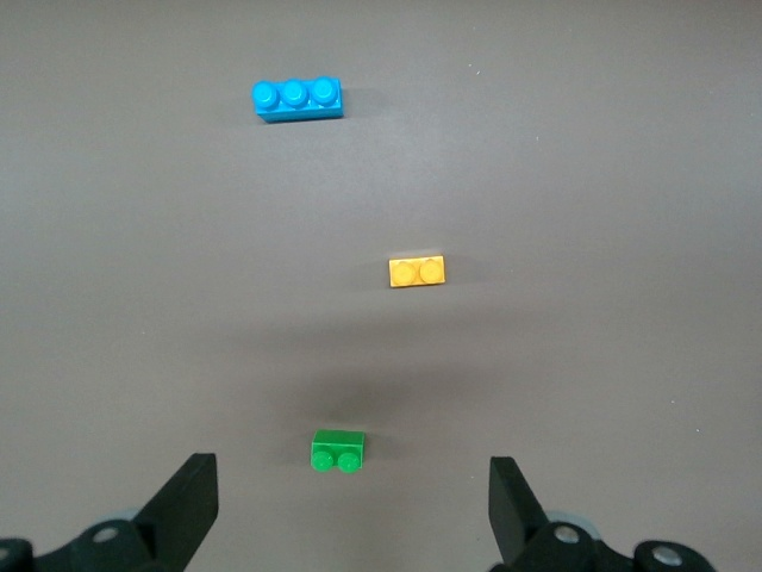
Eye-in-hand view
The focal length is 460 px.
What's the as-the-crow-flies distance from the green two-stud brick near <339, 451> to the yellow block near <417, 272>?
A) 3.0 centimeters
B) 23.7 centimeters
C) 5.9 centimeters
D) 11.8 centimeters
B)
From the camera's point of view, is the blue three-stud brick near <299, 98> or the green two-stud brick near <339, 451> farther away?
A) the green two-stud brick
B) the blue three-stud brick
A)
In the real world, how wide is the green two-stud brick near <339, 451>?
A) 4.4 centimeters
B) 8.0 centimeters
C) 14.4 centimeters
A)
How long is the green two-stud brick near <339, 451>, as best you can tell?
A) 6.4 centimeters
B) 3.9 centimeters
A)
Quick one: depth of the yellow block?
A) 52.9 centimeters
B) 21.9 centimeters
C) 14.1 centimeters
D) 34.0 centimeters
A)
